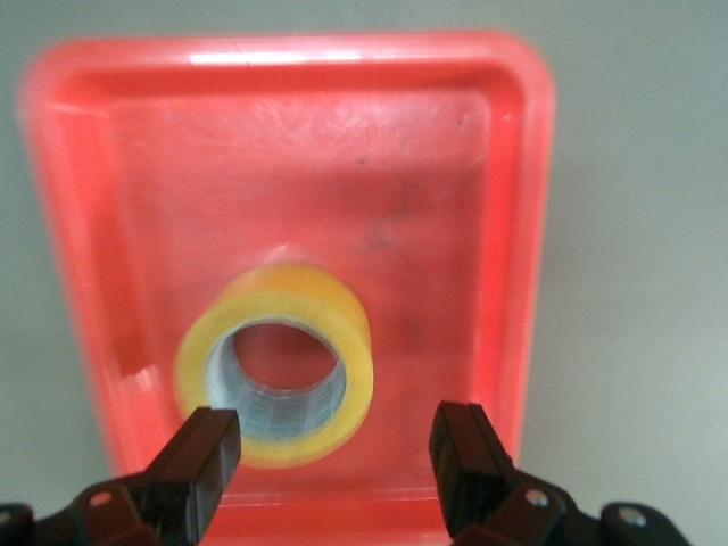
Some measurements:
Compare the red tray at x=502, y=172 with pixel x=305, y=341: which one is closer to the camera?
red tray at x=502, y=172
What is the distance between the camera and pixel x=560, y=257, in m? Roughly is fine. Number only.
0.28
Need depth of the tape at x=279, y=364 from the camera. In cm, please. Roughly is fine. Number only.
30
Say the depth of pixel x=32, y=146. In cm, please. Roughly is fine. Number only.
25
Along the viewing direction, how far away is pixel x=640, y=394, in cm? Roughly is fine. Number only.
32
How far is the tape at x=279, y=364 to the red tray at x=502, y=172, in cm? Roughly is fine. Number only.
19
